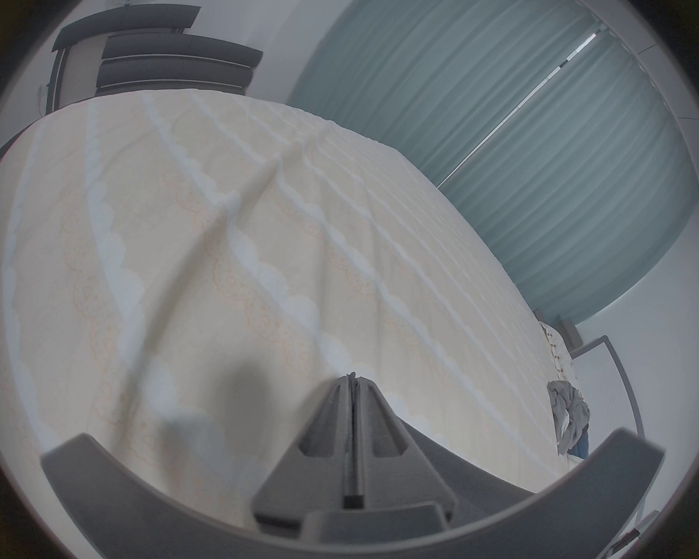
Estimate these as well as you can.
Relative to the camera, point 364,226 sits at a depth of 213 mm.
Between point 343,112 and point 339,316, the object deeper in the scene is point 343,112.
Looking through the camera, point 489,279 is about 486 mm away.
In the comparison between point 416,143 and point 248,141, the closer to the camera is point 248,141.
The distance between the lens and point 508,165 is 955 mm.
The straight-line distance between point 343,112 and point 416,143 is 703 mm.
